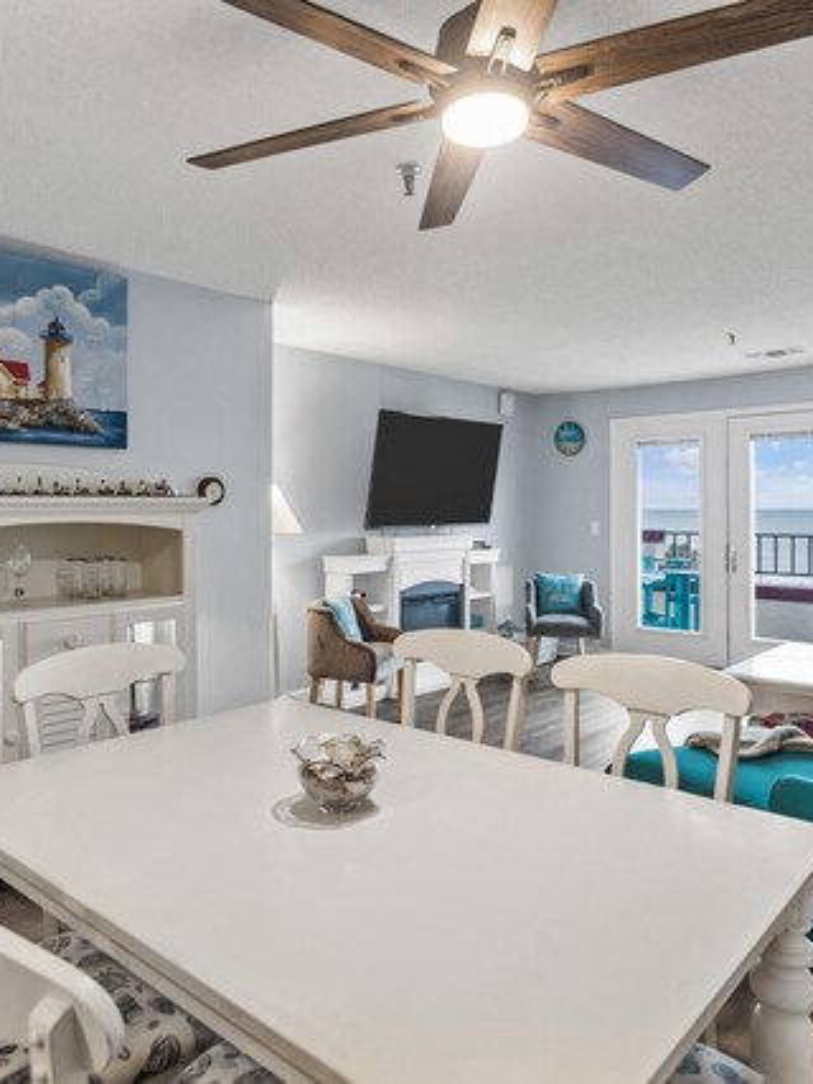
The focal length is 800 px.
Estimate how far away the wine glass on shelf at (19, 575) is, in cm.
319.9
